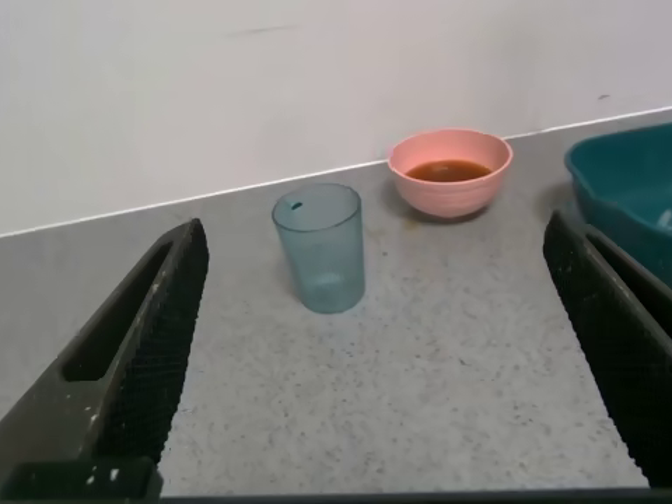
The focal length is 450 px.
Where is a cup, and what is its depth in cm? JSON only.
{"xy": [315, 214], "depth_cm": 47.0}
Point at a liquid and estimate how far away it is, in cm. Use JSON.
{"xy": [443, 170], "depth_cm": 60.7}
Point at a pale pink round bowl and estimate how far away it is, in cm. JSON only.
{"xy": [447, 200], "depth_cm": 50.7}
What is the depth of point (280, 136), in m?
0.674
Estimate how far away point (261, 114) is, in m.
0.652
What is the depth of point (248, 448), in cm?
35.3
